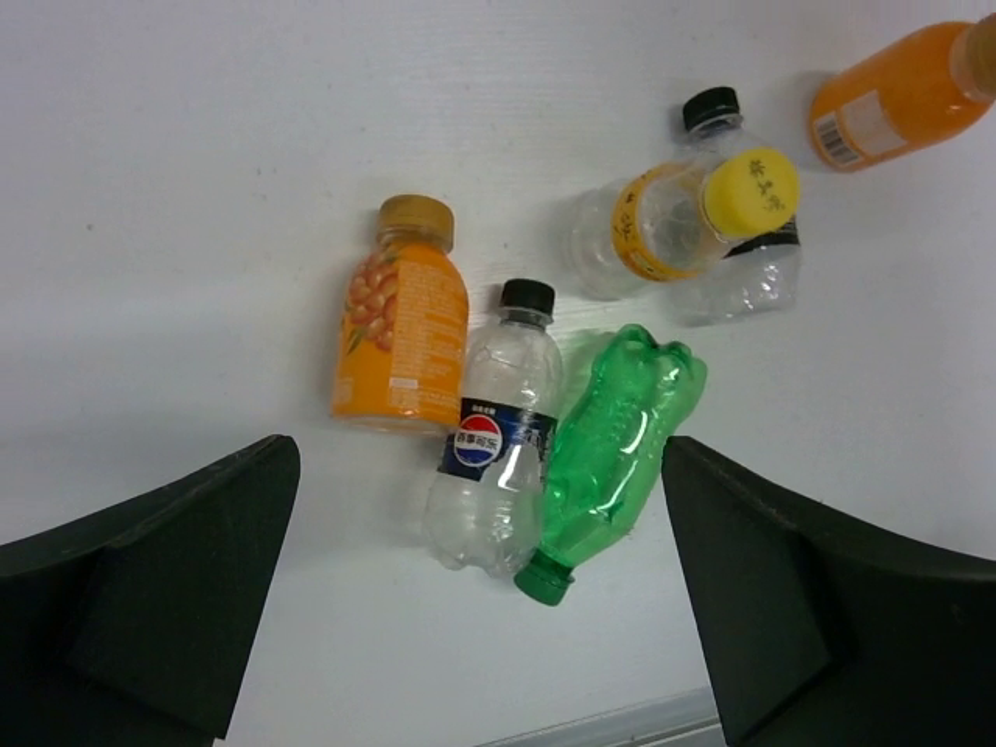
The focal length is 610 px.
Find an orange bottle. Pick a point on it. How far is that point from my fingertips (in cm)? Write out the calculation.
Where the fingertips would meet: at (478, 448), depth ~ 14.9 cm
Orange bottle: at (400, 319), depth ~ 27.4 cm
Forward = object depth - fingertip depth = 27.4 - 14.9 = 12.5 cm
Right of the fingertips ~ -4.0 cm
Down from the fingertips ~ -4.4 cm
Total distance = sqrt(forward**2 + right**2 + down**2) = sqrt(12.5**2 + (-4.0)**2 + (-4.4)**2) = 13.8 cm
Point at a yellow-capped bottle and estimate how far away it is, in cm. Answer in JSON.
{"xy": [685, 218], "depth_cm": 25.5}
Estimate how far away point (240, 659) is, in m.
0.12
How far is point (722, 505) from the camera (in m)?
0.11
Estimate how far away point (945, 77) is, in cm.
31.1
